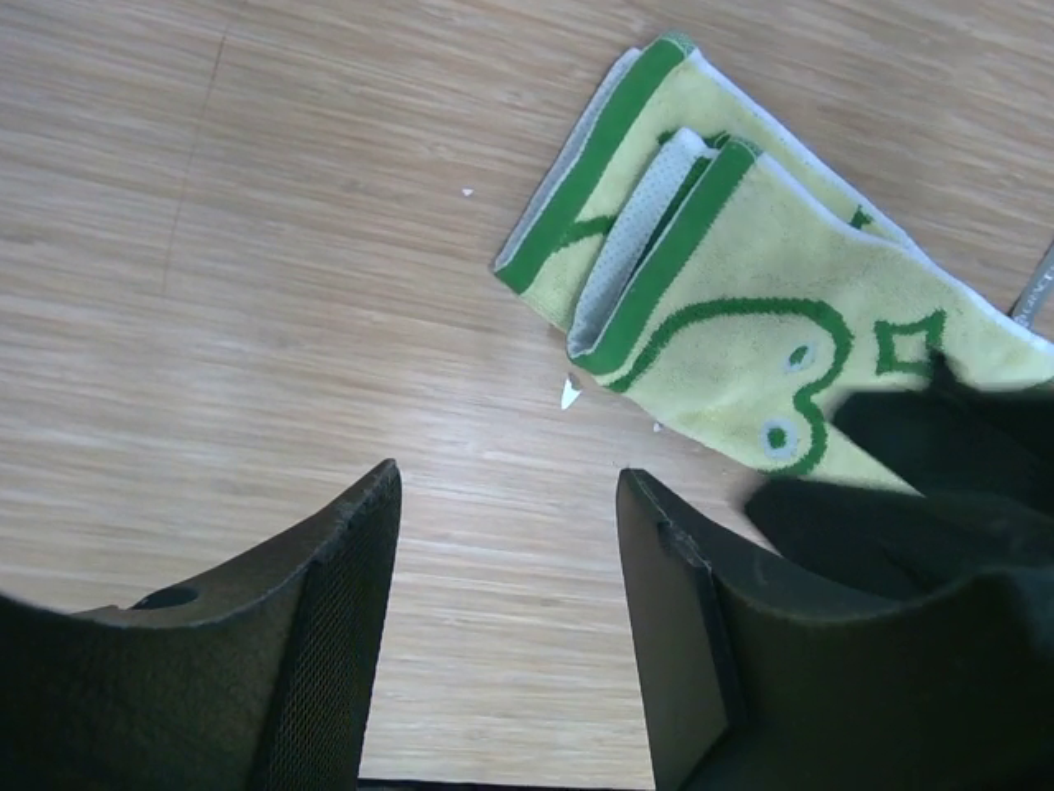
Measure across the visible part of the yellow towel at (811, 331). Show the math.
True size ≈ 11.7 cm
Endpoints: (729, 456), (874, 236)
Apparent size = sqrt((874 - 729)^2 + (456 - 236)^2) = 263 px
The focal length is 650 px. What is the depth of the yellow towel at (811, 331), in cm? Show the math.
Distance = focal length * true size / apparent size = 650 * 11.7 / 263 = 28.9 cm
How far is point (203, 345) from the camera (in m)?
0.267
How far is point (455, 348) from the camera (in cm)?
28.5
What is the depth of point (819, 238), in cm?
28.3
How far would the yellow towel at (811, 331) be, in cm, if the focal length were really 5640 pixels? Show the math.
Distance = focal length * true size / apparent size = 5640 * 11.7 / 263 = 250.9 cm
